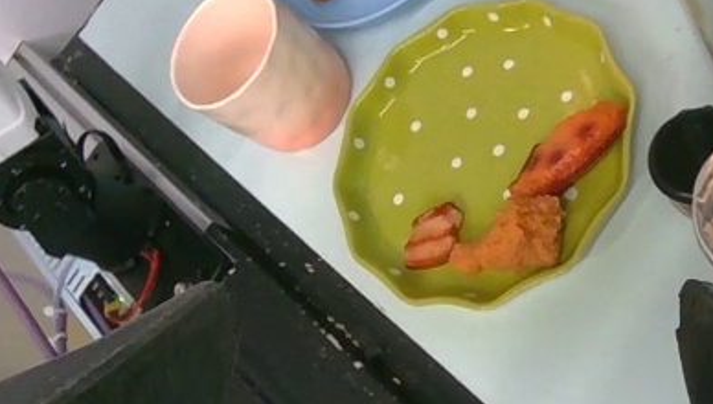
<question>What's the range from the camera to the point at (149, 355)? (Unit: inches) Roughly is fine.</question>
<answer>4in</answer>
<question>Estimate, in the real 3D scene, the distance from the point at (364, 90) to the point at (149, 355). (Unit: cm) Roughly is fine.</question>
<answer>42cm</answer>
